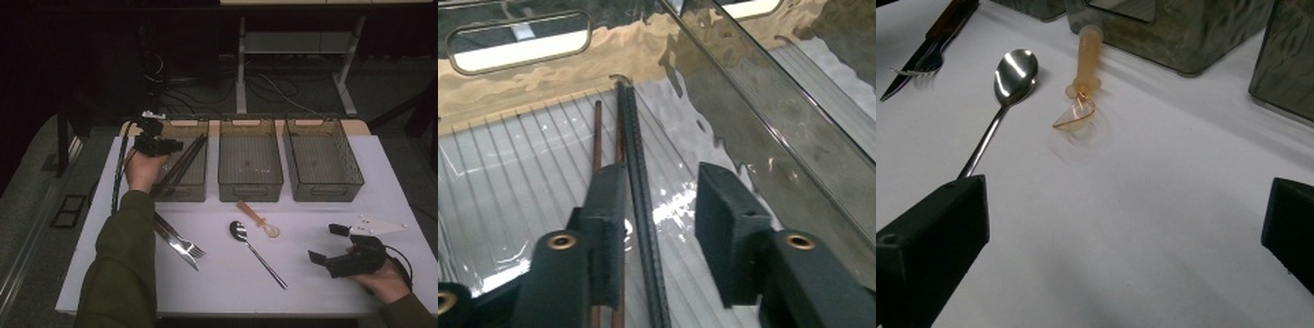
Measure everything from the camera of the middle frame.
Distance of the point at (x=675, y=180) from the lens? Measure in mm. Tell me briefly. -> The point at (x=675, y=180) has a depth from the camera of 213 mm.
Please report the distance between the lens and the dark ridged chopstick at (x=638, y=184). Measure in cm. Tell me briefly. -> Measured from the camera, the dark ridged chopstick at (x=638, y=184) is 20.4 cm away.
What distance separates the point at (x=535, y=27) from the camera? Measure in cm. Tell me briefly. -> The estimated depth of the point at (x=535, y=27) from the camera is 18.3 cm.
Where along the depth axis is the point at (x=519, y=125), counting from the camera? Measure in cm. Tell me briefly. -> The distance between the lens and the point at (x=519, y=125) is 20.8 cm.
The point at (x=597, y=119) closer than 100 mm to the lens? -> no
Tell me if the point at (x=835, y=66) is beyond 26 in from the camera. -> no
